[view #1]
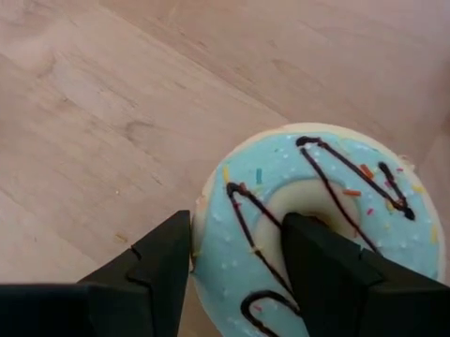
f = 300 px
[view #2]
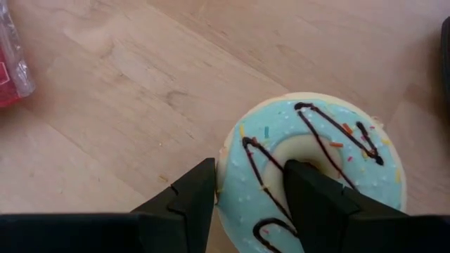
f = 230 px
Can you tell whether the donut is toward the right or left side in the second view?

right

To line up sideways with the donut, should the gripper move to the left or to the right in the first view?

right

